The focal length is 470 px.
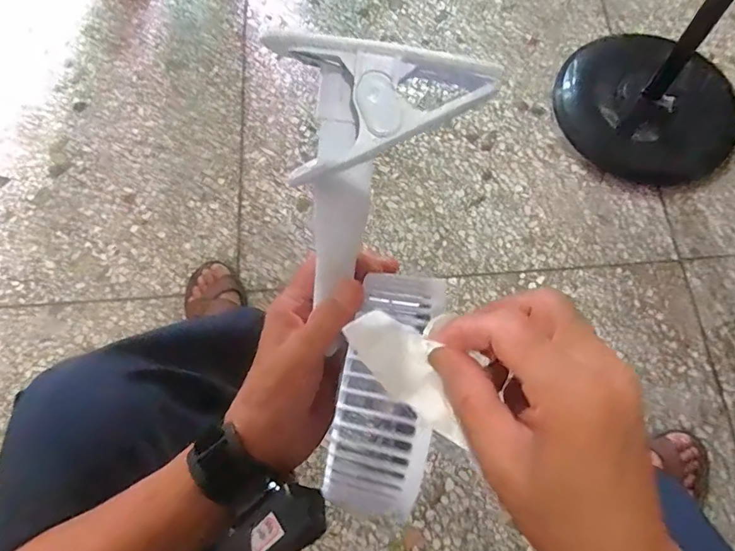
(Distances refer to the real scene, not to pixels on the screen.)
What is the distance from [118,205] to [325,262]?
87.6 centimetres

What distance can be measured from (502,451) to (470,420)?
0.020 meters

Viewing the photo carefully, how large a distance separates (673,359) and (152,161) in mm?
1100

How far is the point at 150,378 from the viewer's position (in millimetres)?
408

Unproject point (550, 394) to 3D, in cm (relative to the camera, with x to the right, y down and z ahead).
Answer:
(7.7, 5.1, 20.0)

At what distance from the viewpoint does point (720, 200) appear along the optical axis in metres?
0.921

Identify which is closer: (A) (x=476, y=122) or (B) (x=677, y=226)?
(B) (x=677, y=226)

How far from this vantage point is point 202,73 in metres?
1.132

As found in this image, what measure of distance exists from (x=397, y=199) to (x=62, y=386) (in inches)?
28.28

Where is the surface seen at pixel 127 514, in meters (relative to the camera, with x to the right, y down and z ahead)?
(-0.146, 0.146, 0.289)

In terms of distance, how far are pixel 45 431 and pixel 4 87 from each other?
184.9 centimetres

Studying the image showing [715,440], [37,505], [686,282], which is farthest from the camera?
[686,282]

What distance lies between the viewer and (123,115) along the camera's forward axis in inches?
42.96

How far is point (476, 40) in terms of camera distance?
1.119 m

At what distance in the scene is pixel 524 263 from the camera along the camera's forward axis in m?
0.900

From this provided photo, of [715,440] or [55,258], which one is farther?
[55,258]

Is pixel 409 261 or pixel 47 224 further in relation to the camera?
pixel 47 224

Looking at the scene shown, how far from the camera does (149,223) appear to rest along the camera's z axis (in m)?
0.989

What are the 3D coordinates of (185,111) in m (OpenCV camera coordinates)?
(-0.413, -0.374, 1.078)

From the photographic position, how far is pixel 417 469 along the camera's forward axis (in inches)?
10.20

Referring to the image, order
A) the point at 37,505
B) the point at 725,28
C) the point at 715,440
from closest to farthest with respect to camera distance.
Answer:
1. the point at 37,505
2. the point at 715,440
3. the point at 725,28

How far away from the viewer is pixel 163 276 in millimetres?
943

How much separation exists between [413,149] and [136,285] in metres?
0.630
